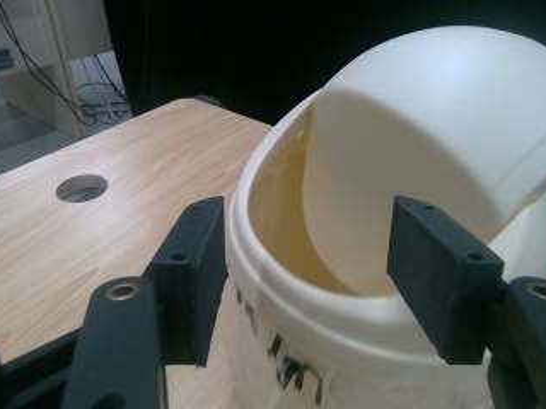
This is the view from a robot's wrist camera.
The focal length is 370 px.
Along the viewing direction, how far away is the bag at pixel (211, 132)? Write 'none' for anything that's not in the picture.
none
Could you figure out which of the spot at pixel (24, 103) and the spot at pixel (125, 40) is farther away?
The spot at pixel (24, 103).
Find the lid and give the pixel. Write 'none' for anything that's not in the picture.
(454, 145)
The spot at pixel (471, 229) is it farther from camera than the spot at pixel (92, 259)? Return a boolean.
False
